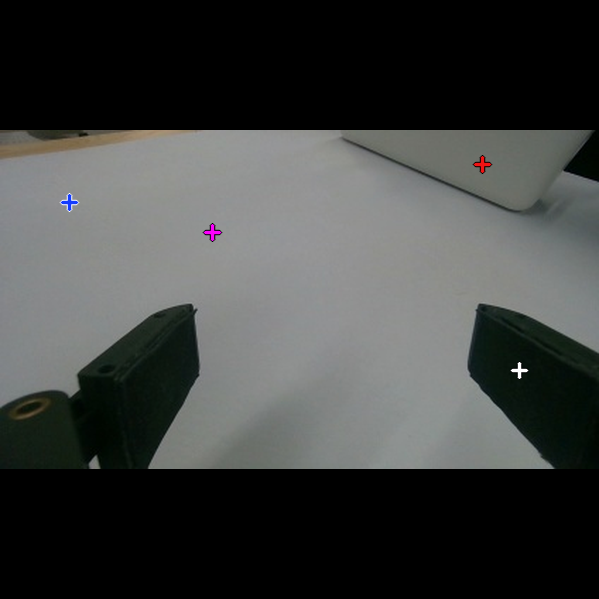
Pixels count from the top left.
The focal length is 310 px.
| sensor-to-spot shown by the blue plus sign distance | 0.250 metres. |
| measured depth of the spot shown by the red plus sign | 0.325 metres. |
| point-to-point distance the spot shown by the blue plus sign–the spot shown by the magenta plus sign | 0.124 metres. |
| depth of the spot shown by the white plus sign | 0.079 metres. |
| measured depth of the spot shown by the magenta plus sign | 0.242 metres. |
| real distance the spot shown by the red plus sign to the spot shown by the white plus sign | 0.326 metres. |
